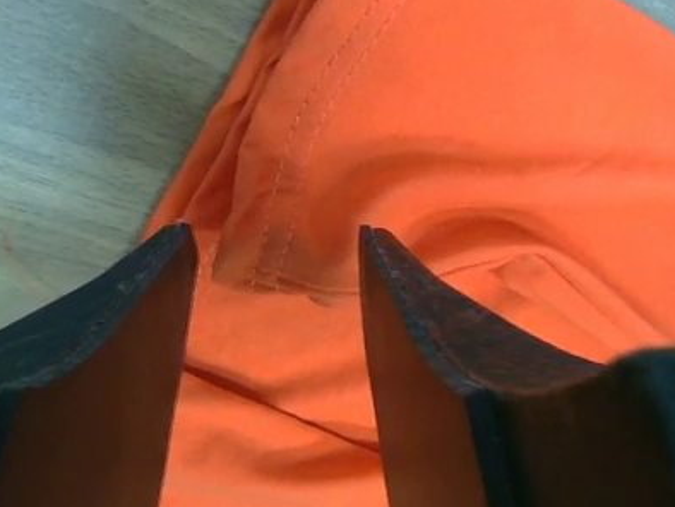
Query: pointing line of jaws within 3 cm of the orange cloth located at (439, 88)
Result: No
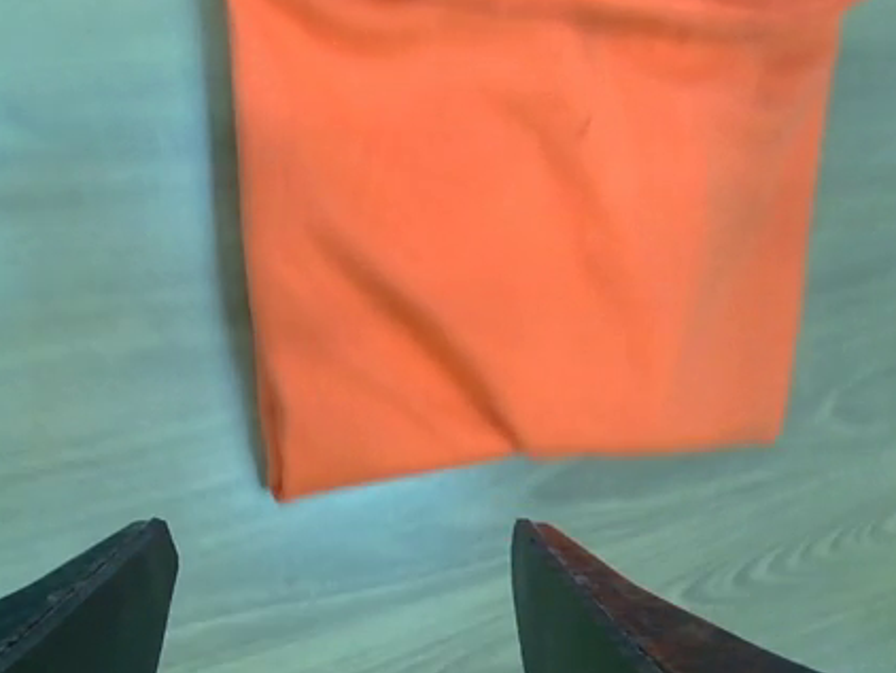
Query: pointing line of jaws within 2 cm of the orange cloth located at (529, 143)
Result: No
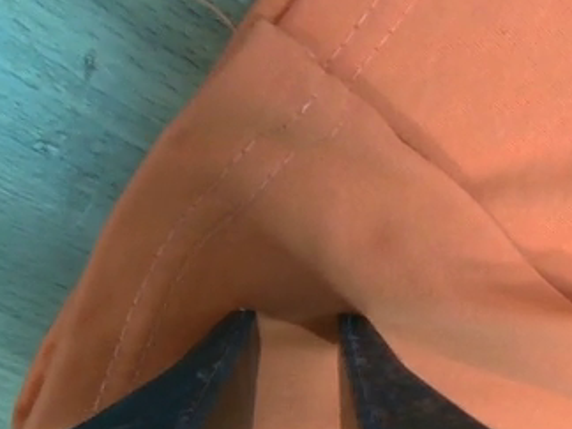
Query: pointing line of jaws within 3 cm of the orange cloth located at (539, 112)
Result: No
